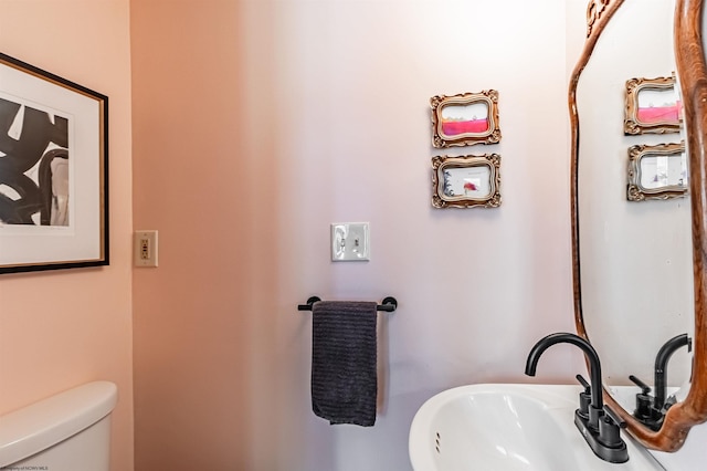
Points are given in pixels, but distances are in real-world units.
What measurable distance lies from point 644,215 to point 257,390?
1115 mm

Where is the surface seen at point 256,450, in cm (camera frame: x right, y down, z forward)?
(-31, 70, 106)

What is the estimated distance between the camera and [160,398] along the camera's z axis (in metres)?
1.12

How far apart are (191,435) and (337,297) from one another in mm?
690

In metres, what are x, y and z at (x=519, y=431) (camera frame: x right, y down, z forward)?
(0.41, 0.49, 0.81)

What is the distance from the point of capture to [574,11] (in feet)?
2.93

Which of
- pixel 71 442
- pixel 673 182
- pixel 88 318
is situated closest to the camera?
pixel 673 182

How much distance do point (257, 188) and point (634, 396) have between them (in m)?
1.07

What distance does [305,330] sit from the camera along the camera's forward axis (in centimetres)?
104

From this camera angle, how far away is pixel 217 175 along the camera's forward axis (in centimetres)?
108

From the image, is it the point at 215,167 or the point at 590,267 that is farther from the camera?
the point at 215,167

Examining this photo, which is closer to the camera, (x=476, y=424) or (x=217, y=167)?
(x=476, y=424)

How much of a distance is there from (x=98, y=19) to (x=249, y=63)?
0.48m

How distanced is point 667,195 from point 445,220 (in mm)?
490

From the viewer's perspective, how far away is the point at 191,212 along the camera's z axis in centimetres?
109

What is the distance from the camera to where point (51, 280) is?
0.90m

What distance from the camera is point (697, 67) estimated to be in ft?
1.54

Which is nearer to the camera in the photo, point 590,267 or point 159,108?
point 590,267

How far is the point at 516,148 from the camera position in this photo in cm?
94

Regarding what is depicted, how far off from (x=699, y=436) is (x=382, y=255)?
2.34ft

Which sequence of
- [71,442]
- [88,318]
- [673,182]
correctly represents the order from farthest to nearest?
[88,318] → [71,442] → [673,182]

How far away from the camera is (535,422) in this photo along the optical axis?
0.79 metres

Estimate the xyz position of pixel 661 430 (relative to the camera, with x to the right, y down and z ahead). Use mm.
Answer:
(515, 327, 545)
